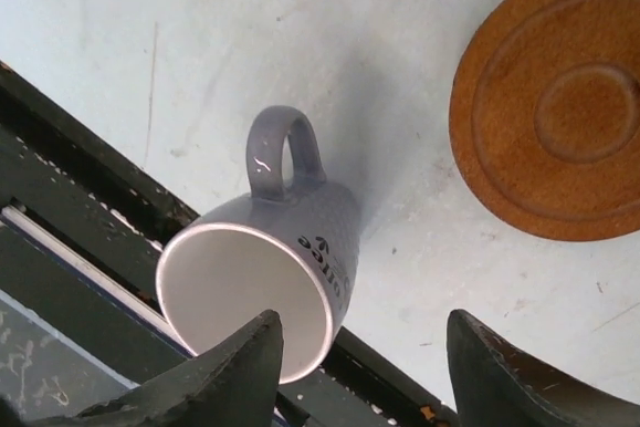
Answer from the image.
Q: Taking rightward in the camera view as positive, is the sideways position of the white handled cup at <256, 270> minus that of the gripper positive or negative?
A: Negative
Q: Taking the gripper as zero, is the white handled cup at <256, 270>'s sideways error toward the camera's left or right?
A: Left
